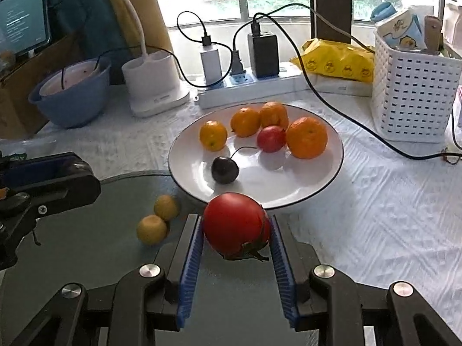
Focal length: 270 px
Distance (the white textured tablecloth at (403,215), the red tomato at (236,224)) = 0.19 meters
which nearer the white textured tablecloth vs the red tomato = The red tomato
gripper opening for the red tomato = 0.03 meters
